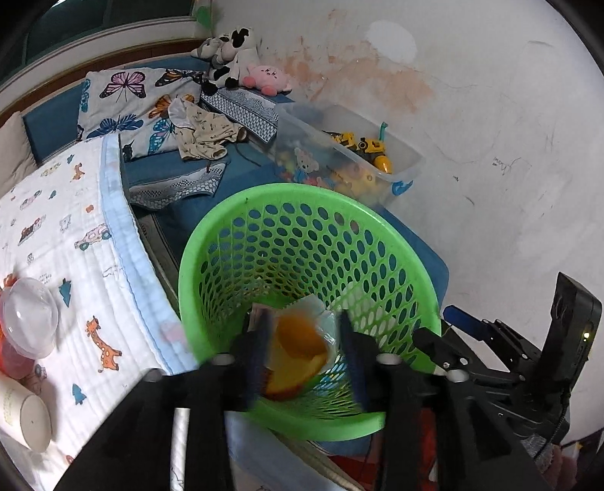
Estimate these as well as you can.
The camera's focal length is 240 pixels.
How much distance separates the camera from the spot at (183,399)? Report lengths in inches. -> Approximately 2.5 in
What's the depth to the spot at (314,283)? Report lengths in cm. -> Approximately 39.9 cm
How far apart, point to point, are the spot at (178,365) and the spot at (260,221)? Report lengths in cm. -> Approximately 19.0 cm
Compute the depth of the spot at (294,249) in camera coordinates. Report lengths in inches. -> Approximately 13.8 in
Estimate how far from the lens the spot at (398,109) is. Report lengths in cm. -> Approximately 65.5 cm
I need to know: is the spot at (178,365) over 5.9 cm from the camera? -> Yep
